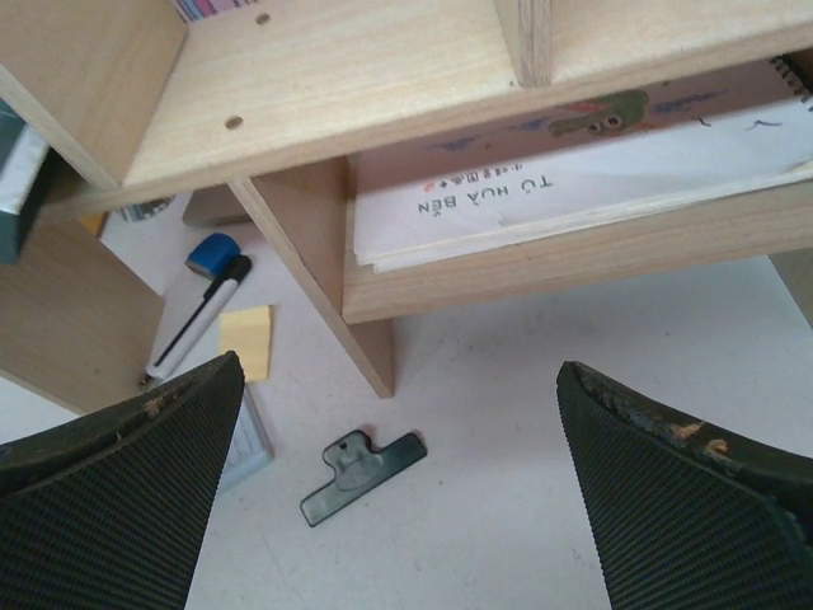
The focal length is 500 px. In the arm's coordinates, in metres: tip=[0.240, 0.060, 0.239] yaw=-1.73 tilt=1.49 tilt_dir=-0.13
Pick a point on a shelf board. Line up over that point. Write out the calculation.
Shelf board: at (769, 221)
Going straight down, the gripper lands at: (489, 533)
Error right in the image: about 0.176 m
Error up in the image: about 0.126 m
Image right, in the arm's axes = (cos(yaw), sin(yaw)) = (cos(-1.73), sin(-1.73)) = (-0.159, -0.987)
Image up, in the arm's axes = (-sin(yaw), cos(yaw)) = (0.987, -0.159)
Move = error right * image right + error up * image up = 0.176 * (-0.159, -0.987) + 0.126 * (0.987, -0.159) = (0.096, -0.194) m
New position = tip + move = (0.240, 0.060) + (0.096, -0.194) = (0.336, -0.134) m
Length of the move = sqrt(0.096^2 + (-0.194)^2) = 0.216 m
Lined up to begin with (within 0.02 m)? 0.216 >= 0.02, so no
